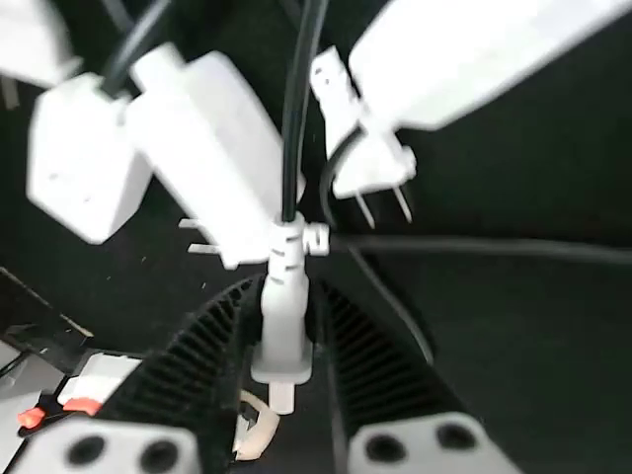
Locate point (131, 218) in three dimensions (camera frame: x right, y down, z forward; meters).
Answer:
(-0.069, -0.004, 0.174)

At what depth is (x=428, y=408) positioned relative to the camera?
0.083 m

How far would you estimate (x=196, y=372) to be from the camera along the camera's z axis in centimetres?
9.2

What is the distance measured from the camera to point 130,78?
12.1cm

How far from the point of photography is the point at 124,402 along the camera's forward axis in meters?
0.085

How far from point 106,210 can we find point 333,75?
83 mm

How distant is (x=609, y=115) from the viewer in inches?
4.79

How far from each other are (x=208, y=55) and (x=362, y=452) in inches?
4.15

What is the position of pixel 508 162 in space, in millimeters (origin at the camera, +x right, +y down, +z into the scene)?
(59, -20, 135)

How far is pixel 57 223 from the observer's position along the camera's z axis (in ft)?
0.596

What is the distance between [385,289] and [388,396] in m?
0.094

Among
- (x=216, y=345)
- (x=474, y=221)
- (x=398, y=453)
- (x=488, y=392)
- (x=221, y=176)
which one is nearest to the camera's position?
(x=398, y=453)

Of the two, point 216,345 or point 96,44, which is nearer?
point 216,345

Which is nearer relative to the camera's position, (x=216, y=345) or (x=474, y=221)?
(x=216, y=345)

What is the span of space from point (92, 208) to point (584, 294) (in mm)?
175

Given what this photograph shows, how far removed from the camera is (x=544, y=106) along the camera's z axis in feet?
0.403

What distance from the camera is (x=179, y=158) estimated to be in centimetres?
12.3

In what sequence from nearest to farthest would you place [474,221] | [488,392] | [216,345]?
[216,345]
[474,221]
[488,392]

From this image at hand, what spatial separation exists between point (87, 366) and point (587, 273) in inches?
9.56

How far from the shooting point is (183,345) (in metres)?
0.100

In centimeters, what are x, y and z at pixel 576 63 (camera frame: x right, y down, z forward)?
(6.8, -4.2, 11.4)

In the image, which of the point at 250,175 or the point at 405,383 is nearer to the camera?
the point at 405,383

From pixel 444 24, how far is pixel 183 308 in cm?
16.2
